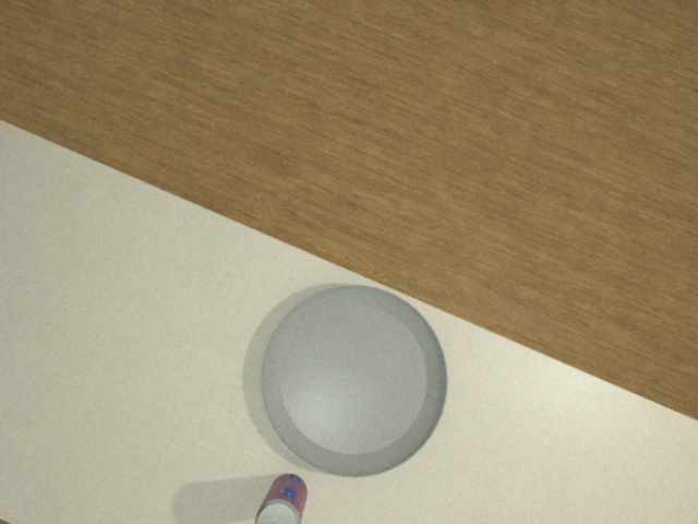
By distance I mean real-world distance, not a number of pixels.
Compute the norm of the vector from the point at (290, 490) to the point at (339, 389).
Approximately 15 centimetres.
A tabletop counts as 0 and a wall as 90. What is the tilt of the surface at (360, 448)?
Approximately 1°.
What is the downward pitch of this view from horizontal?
Approximately 80°.
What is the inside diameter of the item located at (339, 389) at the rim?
Approximately 26 centimetres.
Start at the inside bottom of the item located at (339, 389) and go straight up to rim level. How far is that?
Approximately 2 centimetres.
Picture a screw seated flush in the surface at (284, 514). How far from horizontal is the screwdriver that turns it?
Approximately 90°.
